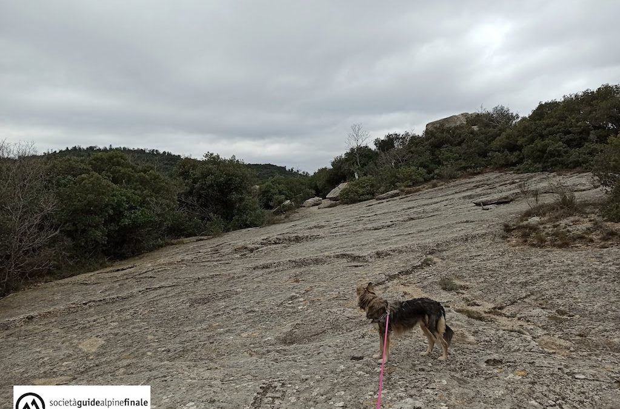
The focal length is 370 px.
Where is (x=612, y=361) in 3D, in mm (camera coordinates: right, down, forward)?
(3476, 1804, 4203)

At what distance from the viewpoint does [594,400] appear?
351cm

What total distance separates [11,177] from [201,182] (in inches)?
461

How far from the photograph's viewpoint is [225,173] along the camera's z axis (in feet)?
80.5

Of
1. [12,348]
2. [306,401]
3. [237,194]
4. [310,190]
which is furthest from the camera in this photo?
[310,190]

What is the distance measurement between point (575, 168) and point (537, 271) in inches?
639

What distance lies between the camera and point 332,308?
7.07m

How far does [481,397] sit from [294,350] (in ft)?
9.12

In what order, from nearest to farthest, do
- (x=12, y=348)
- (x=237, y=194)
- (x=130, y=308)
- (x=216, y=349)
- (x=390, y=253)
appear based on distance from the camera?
(x=216, y=349) → (x=12, y=348) → (x=130, y=308) → (x=390, y=253) → (x=237, y=194)

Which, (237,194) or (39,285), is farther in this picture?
(237,194)

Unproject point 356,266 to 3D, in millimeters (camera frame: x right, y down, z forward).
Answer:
(1271, 1706, 10094)

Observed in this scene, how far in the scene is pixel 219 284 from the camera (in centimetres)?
1014

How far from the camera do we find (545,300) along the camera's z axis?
6.20 metres

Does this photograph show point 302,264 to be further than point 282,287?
Yes

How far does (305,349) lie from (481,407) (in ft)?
8.77

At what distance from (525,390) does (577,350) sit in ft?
4.64

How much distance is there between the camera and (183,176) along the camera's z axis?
2655 centimetres

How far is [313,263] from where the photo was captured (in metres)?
11.0

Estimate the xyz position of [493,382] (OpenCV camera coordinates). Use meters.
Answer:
(2.01, 1.94, 4.00)

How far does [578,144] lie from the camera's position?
22375mm

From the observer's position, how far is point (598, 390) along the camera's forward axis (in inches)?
143

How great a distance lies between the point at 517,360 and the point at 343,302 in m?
3.44

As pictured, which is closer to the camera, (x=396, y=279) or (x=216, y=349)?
(x=216, y=349)
